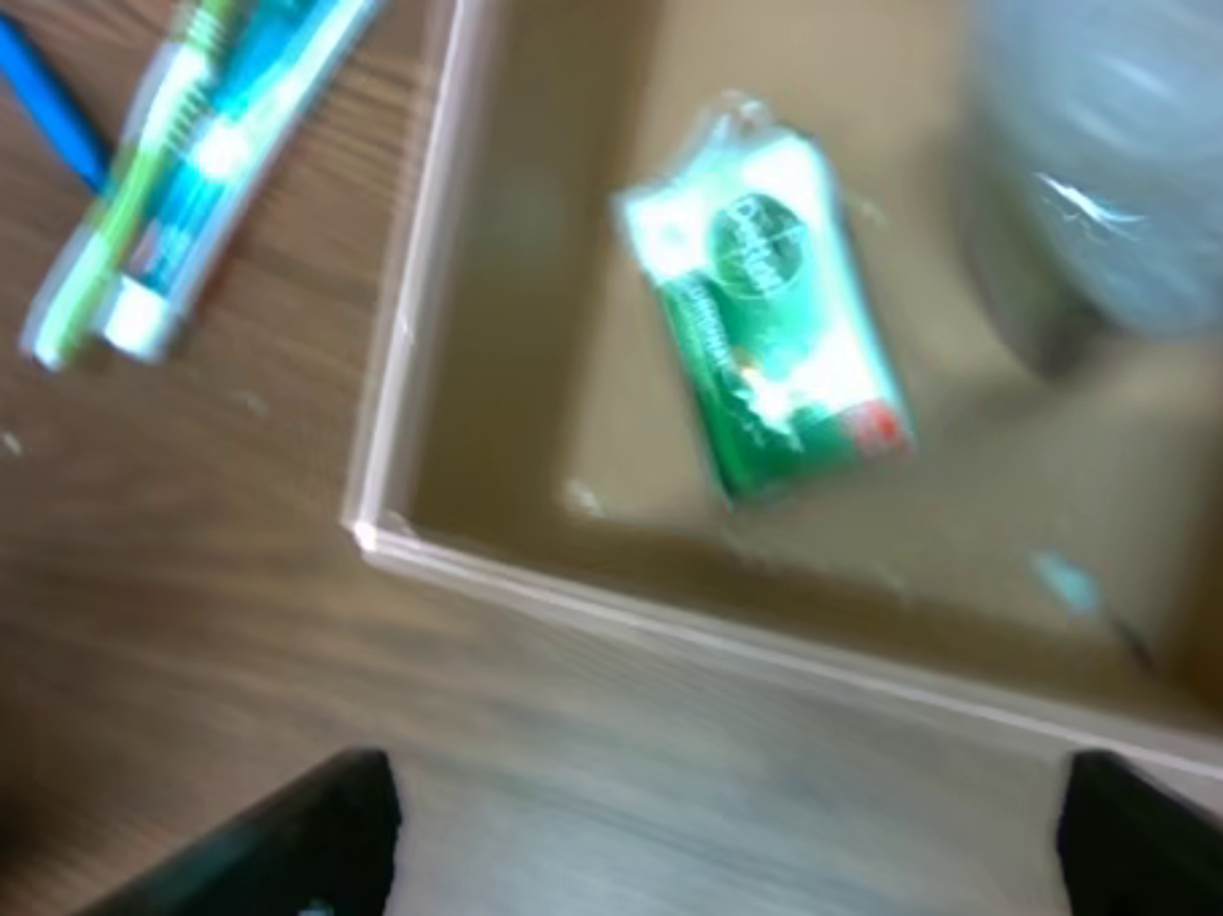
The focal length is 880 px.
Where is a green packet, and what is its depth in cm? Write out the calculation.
Pixel: (731, 227)
Opposite edges: (701, 123), (817, 473)
Span in pixels = √((817 − 701)² + (473 − 123)²) = 369 px
Real span ≈ 11.2 cm
Depth = focal length × real span ÷ span in pixels = 880 × 11.2 ÷ 369 = 26.7 cm
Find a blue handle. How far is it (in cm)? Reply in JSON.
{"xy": [41, 92], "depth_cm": 29.7}
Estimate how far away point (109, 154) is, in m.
0.304
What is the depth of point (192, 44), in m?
0.287
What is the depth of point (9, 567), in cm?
32.3
